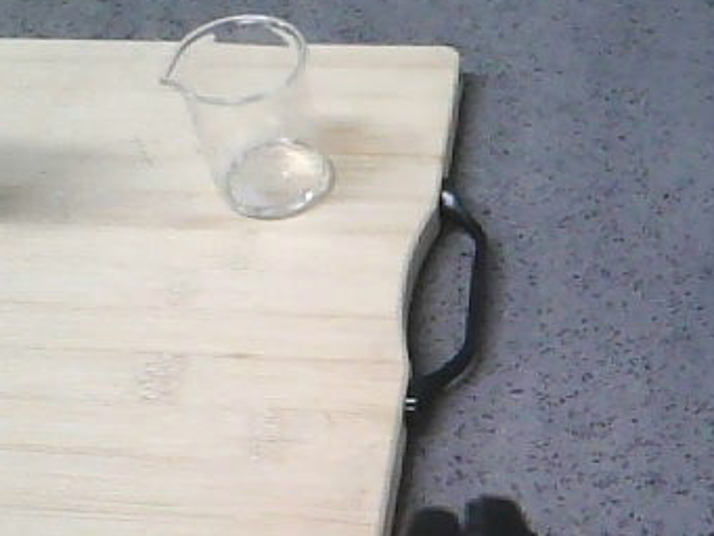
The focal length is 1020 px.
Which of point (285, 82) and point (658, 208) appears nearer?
point (285, 82)

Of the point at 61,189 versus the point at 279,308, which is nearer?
the point at 279,308

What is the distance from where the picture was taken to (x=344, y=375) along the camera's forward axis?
348mm

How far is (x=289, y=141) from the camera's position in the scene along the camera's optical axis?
0.393 metres

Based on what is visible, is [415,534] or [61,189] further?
[61,189]

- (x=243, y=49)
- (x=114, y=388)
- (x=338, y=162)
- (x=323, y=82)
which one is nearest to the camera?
(x=114, y=388)

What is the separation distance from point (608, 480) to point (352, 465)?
8.3 centimetres

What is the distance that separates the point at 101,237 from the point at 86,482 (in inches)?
4.35

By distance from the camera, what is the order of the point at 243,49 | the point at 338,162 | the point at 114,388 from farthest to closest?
the point at 338,162 → the point at 243,49 → the point at 114,388

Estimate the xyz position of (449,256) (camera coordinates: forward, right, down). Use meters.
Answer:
(0.402, 0.036, -0.005)

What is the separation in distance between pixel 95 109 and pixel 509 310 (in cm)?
20.8

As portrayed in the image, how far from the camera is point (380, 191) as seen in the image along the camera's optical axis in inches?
16.01

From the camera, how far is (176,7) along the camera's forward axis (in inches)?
21.34

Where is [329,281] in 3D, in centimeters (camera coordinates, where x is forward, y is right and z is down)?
(37.8, -1.0, 0.5)

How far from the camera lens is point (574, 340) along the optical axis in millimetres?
365

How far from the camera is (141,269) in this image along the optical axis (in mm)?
397

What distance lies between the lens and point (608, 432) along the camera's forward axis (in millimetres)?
337

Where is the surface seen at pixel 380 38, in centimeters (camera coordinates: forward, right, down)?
(50.2, 1.2, -11.1)

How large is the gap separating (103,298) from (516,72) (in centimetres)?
21.1

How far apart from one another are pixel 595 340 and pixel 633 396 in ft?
0.091

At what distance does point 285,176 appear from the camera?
0.406 metres

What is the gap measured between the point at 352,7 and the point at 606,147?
0.533 feet

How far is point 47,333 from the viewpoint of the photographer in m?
0.382
